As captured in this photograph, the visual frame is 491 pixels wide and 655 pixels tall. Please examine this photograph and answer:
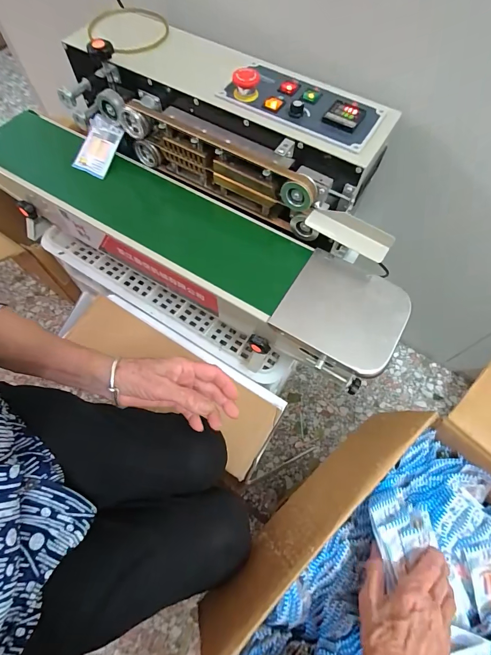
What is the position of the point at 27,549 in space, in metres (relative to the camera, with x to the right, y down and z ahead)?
(-0.223, 0.227, 0.336)

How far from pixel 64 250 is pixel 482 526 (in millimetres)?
826

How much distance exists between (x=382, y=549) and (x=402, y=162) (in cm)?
53.8

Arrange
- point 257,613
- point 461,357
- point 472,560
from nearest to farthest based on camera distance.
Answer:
point 257,613, point 472,560, point 461,357

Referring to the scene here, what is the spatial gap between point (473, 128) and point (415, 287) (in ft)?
1.105

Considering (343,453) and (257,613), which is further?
(343,453)

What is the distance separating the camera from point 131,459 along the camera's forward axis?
0.434 metres

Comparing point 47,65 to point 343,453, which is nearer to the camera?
point 343,453

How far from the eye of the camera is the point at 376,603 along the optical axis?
0.330m

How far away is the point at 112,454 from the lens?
43.3 cm

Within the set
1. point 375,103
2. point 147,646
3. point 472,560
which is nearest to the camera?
point 472,560

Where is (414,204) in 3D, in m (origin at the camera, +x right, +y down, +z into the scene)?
(0.288, -0.209, 0.560)

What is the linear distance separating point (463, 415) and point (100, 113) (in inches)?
28.49

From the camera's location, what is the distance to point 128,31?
0.562 meters

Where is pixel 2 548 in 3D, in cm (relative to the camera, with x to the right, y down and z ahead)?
(-20.1, 18.2, 27.2)

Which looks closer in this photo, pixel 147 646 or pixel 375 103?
pixel 375 103

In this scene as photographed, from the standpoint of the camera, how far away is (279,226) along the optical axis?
21.38 inches

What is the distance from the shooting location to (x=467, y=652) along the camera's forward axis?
362 mm

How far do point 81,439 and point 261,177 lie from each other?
0.444 metres

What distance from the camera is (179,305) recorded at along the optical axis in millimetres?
643

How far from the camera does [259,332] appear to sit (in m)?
0.507

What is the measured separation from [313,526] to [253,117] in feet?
1.786

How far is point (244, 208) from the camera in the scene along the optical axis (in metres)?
0.561
